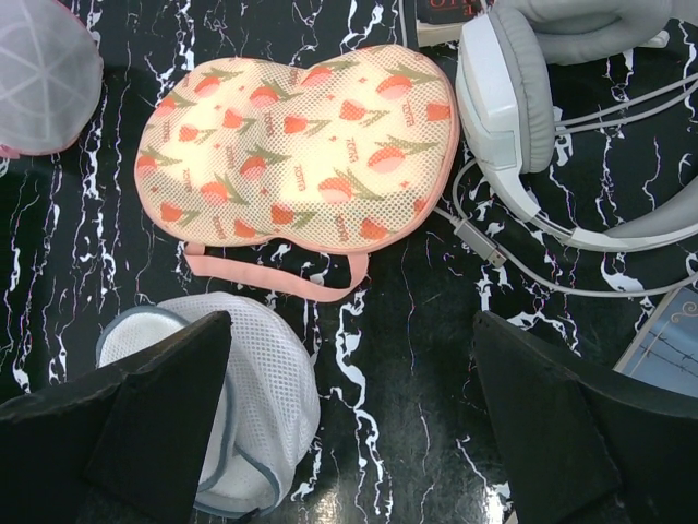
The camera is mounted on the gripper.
In this image, the depth of the spot at 148,424 is roughly 91 millimetres.
In this image, the depth of the spot at 348,290 is roughly 366 millimetres.
In this image, the depth of the spot at 288,439 is roughly 320 millimetres.
In this image, the depth of the spot at 47,451 is roughly 62 millimetres.
